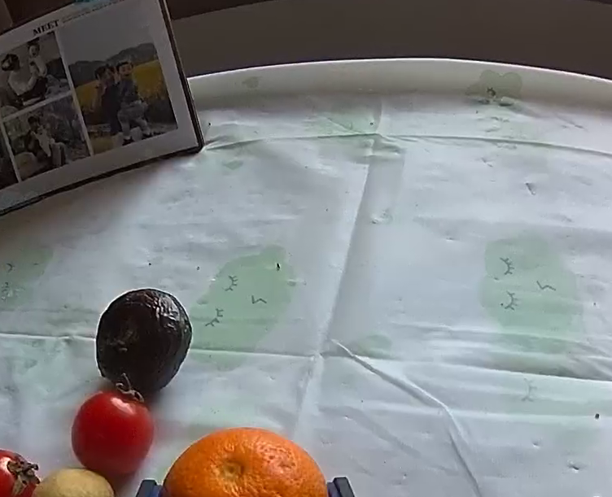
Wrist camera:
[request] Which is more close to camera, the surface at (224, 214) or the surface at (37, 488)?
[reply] Looking at the surface at (224, 214) and the surface at (37, 488), the camera sits closer to the surface at (37, 488).
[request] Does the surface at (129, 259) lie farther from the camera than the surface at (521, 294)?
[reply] Yep
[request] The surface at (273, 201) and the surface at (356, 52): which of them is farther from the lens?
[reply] Ranking the surface at (273, 201) and the surface at (356, 52) by depth, the farther comes out as the surface at (356, 52).
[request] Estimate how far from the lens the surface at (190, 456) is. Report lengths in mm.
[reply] The photo places the surface at (190, 456) at a depth of 101 mm.
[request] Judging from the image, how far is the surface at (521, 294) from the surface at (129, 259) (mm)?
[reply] The straight-line distance between the surface at (521, 294) and the surface at (129, 259) is 191 mm.
